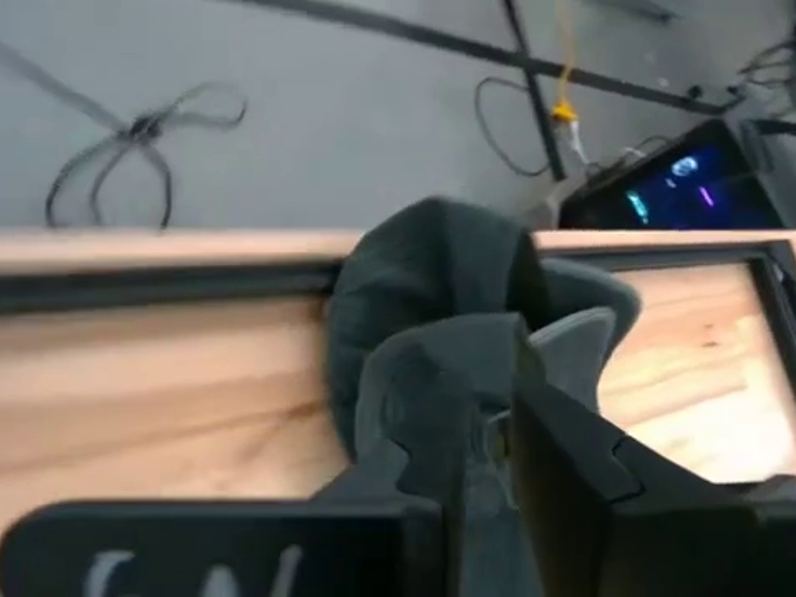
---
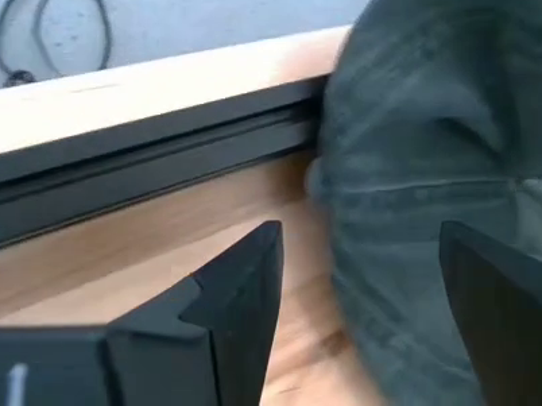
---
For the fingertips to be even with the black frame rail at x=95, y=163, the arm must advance 0.3 in.
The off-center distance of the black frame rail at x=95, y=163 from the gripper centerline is 2.7 in to the left.
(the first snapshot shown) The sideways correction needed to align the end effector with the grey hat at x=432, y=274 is 0.7 in to the left.
